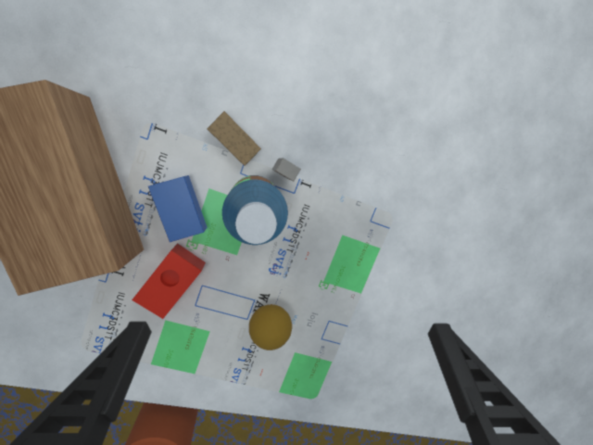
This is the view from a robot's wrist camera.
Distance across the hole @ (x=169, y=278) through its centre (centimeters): 2.1
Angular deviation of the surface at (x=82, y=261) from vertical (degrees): 90
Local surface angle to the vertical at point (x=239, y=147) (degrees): 90
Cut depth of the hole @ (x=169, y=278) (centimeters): 0.8
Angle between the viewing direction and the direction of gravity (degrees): 14
